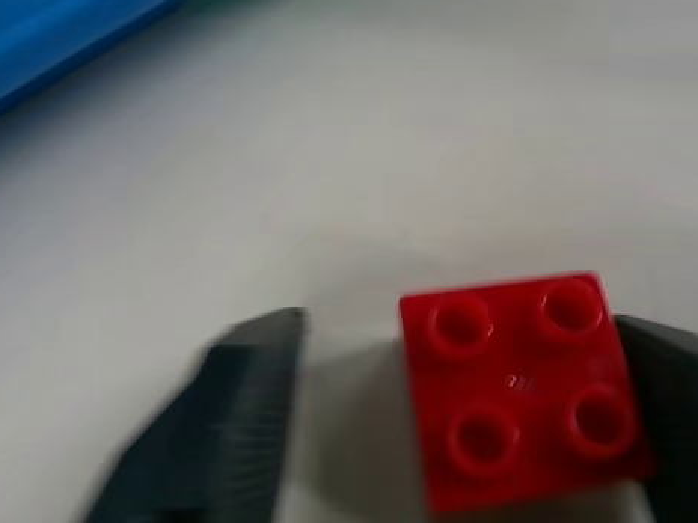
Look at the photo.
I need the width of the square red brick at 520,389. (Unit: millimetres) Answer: 32 mm
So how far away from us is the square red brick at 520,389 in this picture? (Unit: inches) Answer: 3.4 in
